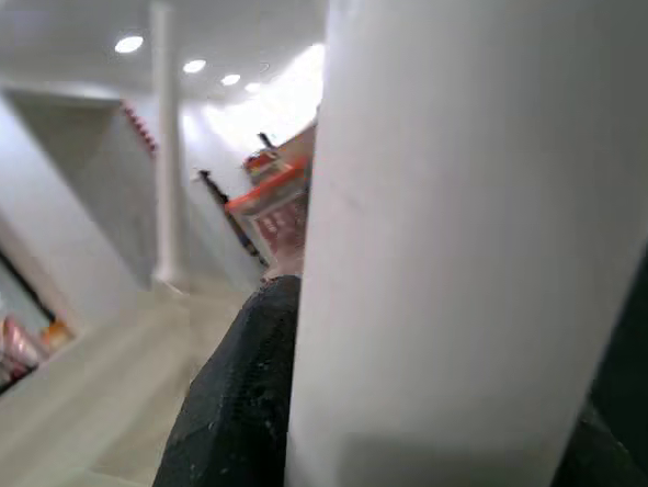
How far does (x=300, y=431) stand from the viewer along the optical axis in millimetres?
61

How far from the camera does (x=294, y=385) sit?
0.061 meters

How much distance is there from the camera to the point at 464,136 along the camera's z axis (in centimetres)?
5.4

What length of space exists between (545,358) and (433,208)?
0.027 m

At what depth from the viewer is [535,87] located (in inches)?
2.05

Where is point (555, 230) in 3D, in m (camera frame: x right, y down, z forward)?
(0.029, -0.002, 0.056)

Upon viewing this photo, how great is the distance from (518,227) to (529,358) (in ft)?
0.062

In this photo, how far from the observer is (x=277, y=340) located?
2.67 inches

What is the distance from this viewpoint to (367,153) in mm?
58

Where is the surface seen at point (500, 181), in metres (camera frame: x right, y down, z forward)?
(0.022, -0.008, 0.055)

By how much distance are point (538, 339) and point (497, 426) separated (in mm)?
16

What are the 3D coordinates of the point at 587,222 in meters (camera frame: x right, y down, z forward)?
(0.033, -0.003, 0.056)

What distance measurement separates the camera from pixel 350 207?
61 mm

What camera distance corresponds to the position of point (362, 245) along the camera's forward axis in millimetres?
62

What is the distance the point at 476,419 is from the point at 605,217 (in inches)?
1.32

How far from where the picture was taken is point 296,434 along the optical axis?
0.201ft
